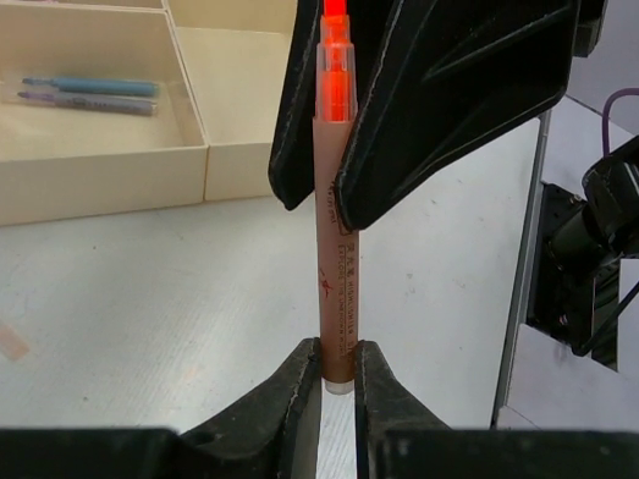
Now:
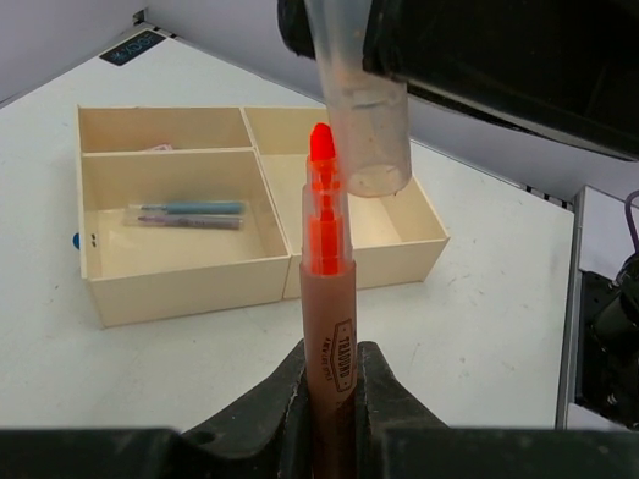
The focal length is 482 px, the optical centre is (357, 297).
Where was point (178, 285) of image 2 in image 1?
[66, 177]
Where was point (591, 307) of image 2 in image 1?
[551, 222]
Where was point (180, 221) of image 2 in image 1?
[74, 101]
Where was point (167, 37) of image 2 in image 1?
out of view
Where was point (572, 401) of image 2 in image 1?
[523, 322]
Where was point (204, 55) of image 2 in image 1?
out of view
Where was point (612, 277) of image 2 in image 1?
[575, 189]
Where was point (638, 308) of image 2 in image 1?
[601, 223]
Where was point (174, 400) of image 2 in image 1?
[68, 316]
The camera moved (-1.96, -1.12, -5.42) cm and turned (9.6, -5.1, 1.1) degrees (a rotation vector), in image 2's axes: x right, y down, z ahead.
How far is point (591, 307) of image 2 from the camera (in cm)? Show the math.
In image 1: (551, 222)
Lens distortion: small
Without the rotation = (551, 222) rotated by (-9.6, 5.1, -1.1) degrees = (599, 298)
Disparity in y = 298 - 307 = -9 px, too small to triangulate
Estimated depth ≈ 57.3 cm
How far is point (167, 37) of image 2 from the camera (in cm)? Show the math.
In image 1: out of view, so can't triangulate
Estimated depth ≈ 72.1 cm
